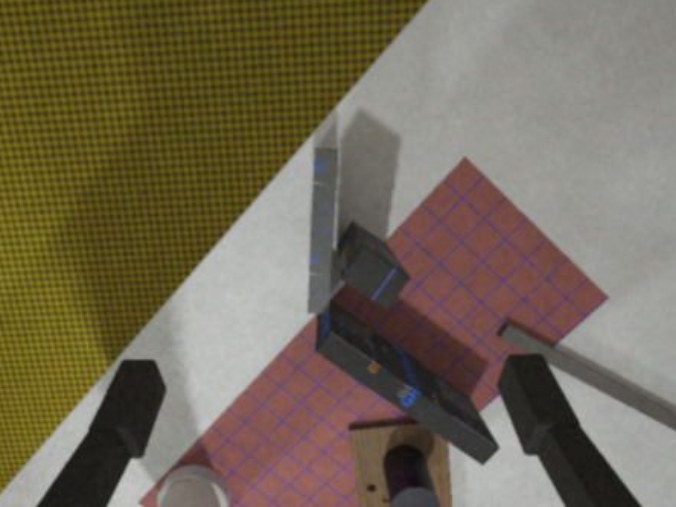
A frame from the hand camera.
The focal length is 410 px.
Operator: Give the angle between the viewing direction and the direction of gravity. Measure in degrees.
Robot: 13
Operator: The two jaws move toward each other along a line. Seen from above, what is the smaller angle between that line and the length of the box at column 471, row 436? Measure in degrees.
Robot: 38
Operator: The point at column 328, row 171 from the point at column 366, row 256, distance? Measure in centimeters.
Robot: 11
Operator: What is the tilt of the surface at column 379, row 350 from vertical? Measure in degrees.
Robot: 0
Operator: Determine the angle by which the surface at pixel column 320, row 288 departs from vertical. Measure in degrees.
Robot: 90
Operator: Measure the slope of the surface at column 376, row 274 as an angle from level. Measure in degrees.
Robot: 0
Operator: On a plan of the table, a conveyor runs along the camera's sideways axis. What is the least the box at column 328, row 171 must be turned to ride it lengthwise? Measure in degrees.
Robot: 87
